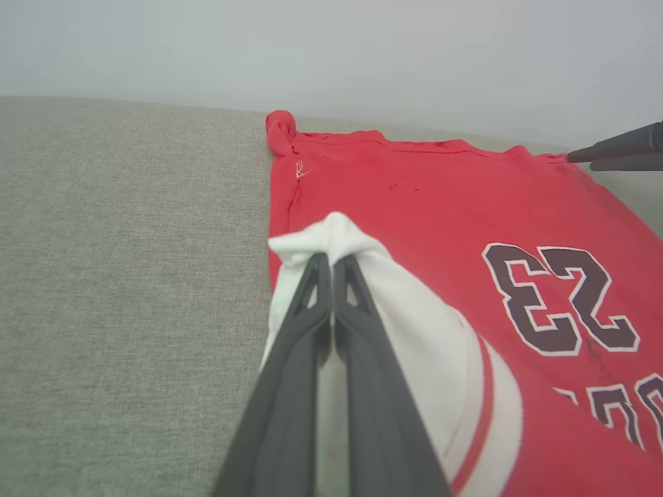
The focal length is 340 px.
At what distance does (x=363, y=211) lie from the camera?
0.819ft

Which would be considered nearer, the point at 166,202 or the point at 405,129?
the point at 166,202

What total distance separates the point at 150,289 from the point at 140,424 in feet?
0.224

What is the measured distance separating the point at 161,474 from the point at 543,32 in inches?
25.86

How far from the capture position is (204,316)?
0.588 ft

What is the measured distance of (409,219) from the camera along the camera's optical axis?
25.0cm

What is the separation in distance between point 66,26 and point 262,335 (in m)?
0.514

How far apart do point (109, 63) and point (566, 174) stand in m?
0.596

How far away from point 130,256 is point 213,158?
0.110m

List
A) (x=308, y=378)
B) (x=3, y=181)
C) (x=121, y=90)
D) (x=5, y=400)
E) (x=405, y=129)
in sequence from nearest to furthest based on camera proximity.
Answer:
(x=308, y=378)
(x=5, y=400)
(x=3, y=181)
(x=405, y=129)
(x=121, y=90)

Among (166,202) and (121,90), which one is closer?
(166,202)

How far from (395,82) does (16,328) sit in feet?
1.705

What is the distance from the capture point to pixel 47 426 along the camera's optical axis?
139mm

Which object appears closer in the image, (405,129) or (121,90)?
(405,129)

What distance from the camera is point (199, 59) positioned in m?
0.467

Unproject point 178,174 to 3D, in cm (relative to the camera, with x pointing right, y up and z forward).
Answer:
(-11.3, 5.5, 25.4)

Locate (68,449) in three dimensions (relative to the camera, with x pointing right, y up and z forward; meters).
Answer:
(-0.104, -0.080, 0.135)

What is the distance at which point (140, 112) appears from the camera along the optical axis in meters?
0.316

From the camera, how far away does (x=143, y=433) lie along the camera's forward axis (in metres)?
0.143

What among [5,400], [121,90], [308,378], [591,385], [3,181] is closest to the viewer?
[308,378]

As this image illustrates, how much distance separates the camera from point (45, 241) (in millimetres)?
197

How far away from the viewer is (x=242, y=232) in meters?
0.221

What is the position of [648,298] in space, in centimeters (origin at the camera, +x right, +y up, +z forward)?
(23.1, -3.7, 22.9)
